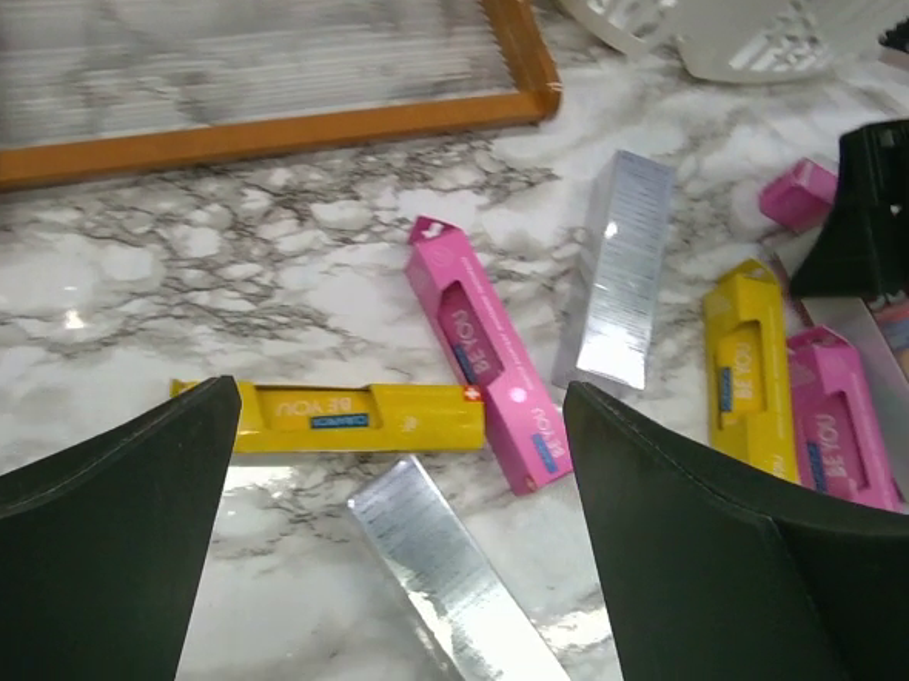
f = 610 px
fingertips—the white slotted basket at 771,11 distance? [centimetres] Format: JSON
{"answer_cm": 44.4}
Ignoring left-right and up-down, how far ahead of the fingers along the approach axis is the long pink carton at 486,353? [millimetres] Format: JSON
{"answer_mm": 130}
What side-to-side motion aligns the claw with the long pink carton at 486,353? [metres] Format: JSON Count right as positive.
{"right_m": 0.045}
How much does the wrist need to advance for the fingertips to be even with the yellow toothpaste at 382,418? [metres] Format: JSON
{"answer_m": 0.085}
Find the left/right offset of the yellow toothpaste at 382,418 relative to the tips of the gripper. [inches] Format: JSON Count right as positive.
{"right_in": -0.5}
